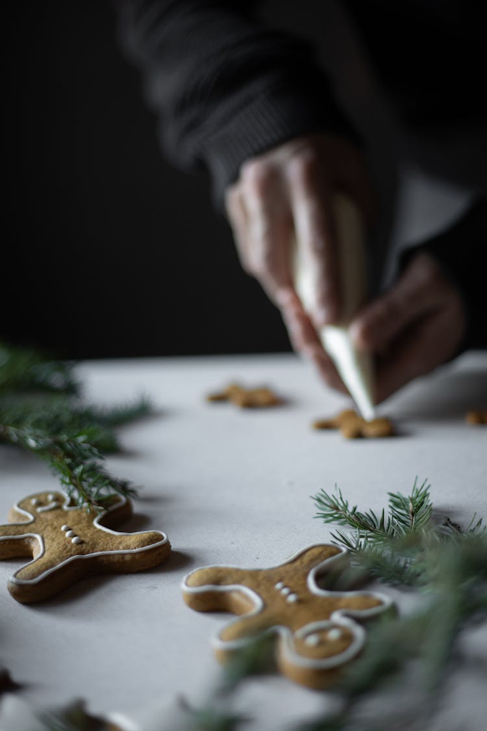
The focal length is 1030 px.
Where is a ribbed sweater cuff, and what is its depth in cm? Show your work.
Position in the image: (265, 132)
Edge pixels: (203, 159), (332, 102)
Size in the image = √((332 − 203)² + (159 − 102)²) = 141 px
True size ≈ 10.0 cm
Depth = focal length × true size ÷ size in the image = 1030 × 10.0 ÷ 141 = 73.0 cm
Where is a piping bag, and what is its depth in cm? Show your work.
Position in the image: (351, 303)
Edge pixels: (336, 196), (367, 420)
Size in the image = √((367 − 336)² + (420 − 196)²) = 226 px
True size ≈ 15.0 cm
Depth = focal length × true size ÷ size in the image = 1030 × 15.0 ÷ 226 = 68.4 cm
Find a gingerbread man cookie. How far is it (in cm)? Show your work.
Position in the image: (289, 612)
Edge pixels: (182, 585), (363, 631)
Size in the image = √((363 − 182)² + (631 − 585)²) = 187 px
True size ≈ 8.2 cm
Depth = focal length × true size ÷ size in the image = 1030 × 8.2 ÷ 187 = 45.2 cm
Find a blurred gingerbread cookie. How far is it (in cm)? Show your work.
Position in the image: (356, 425)
Edge pixels: (313, 422), (393, 430)
Size in the image = √((393 − 313)² + (430 − 422)²) = 80 px
True size ≈ 5.0 cm
Depth = focal length × true size ÷ size in the image = 1030 × 5.0 ÷ 80 = 64.4 cm
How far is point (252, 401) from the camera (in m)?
0.71
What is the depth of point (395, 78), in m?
0.90
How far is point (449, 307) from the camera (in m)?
0.70
